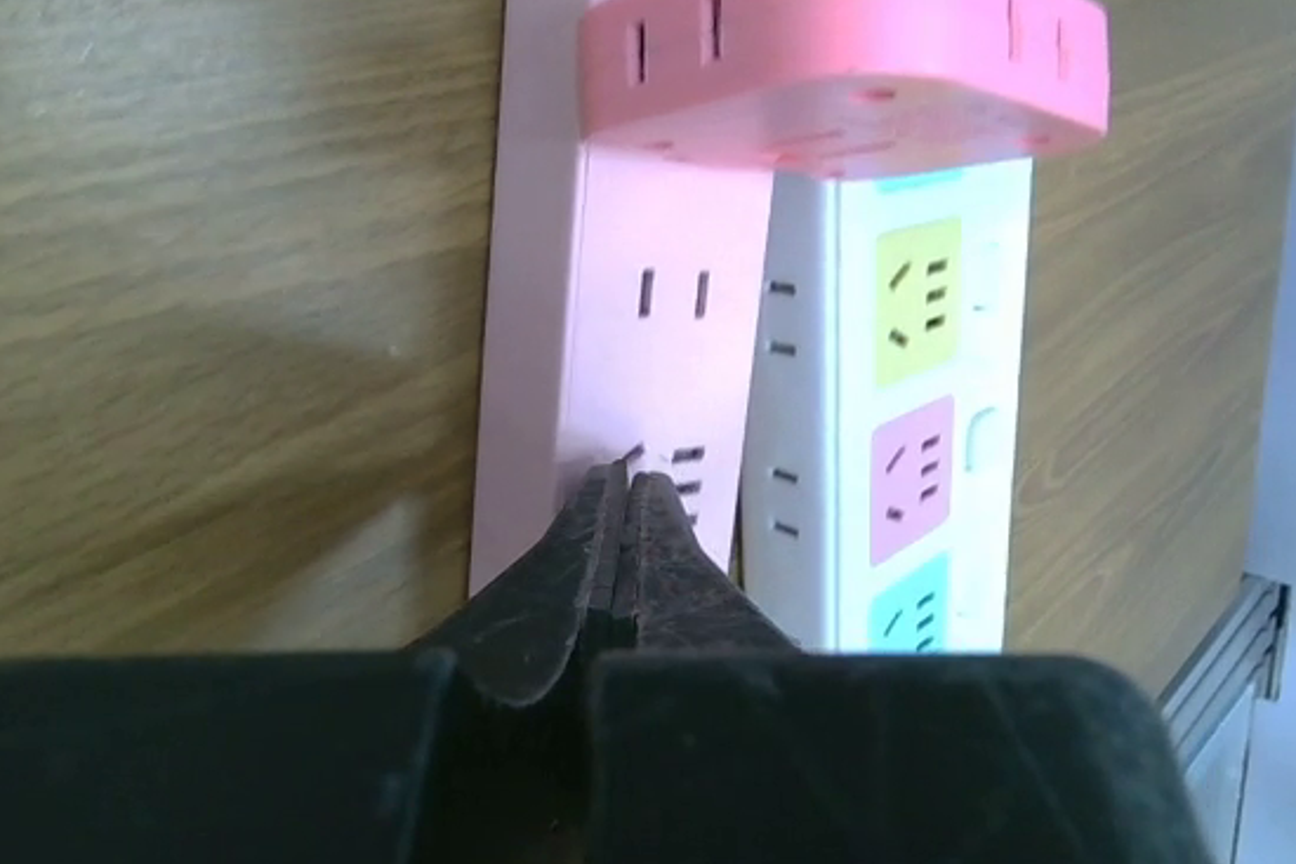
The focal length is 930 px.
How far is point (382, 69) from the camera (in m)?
0.141
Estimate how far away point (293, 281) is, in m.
0.138
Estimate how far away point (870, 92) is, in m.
0.102
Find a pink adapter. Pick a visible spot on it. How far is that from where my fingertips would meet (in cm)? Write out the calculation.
Where the fingertips would meet: pixel (630, 488), depth ≈ 14.9 cm
Pink adapter: pixel (856, 45), depth ≈ 9.5 cm
Forward = object depth - fingertip depth = 9.5 - 14.9 = -5.4 cm
Right of the fingertips ≈ 2.5 cm
Down from the fingertips ≈ -5.1 cm
Distance = sqrt(forward^2 + right^2 + down^2) = sqrt((-5.4)^2 + 2.5^2 + (-5.1)^2) = 7.8 cm
